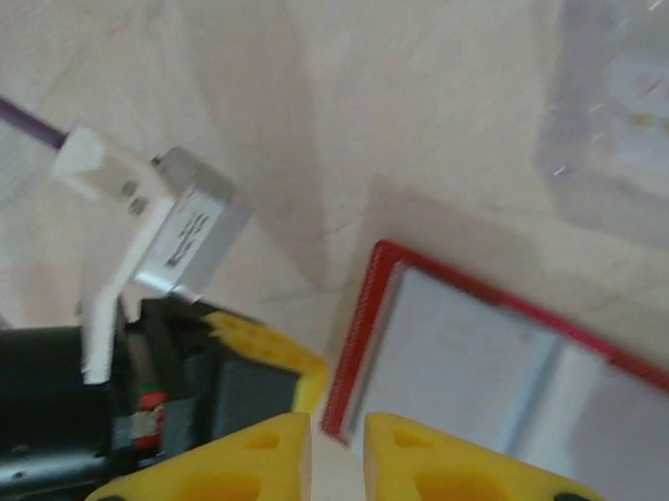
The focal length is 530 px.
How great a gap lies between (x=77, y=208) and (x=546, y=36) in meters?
0.37

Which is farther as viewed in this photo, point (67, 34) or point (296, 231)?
point (67, 34)

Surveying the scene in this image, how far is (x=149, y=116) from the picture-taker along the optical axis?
1.137 feet

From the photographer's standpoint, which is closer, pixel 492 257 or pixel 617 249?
pixel 617 249

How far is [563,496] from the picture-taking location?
6.3 cm

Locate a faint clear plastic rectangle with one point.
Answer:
(664, 105)

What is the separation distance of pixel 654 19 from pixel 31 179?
484 mm

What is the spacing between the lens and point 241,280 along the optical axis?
30.3cm

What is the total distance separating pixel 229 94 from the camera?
29.7 centimetres

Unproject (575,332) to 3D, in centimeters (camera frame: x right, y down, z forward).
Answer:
(8.6, 2.9, 18.9)

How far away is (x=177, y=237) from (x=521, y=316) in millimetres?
128

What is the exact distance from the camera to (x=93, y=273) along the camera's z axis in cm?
17.1

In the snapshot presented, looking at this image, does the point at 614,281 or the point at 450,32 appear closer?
the point at 614,281

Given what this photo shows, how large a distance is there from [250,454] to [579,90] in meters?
0.17

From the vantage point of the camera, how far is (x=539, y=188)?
0.642 ft

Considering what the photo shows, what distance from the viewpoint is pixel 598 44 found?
179mm

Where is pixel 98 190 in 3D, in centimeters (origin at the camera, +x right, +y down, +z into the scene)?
(-7.7, -2.0, 17.1)

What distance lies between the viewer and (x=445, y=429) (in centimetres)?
21.9
